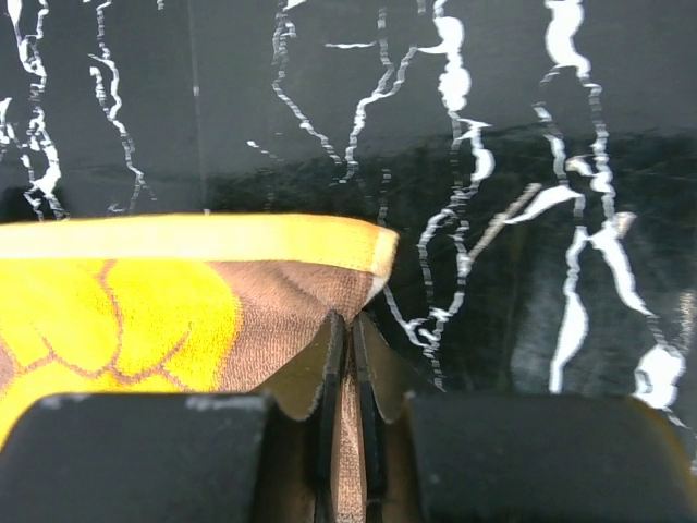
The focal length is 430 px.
Operator: camera distance: the point at x=279, y=72 less than the point at x=37, y=168? (yes/no)
Robot: yes
Operator: Give the depth of the point at x=490, y=33 relative to the camera. Measure in centimetres.
Robot: about 13.0 centimeters
Operator: Can you tell how far the point at x=378, y=59 is from the camera (centimetres)?
Robot: about 14.0 centimeters
Operator: Guess how far the point at x=503, y=142 is from the lens. Measure in centimetres.
Robot: about 13.4 centimeters
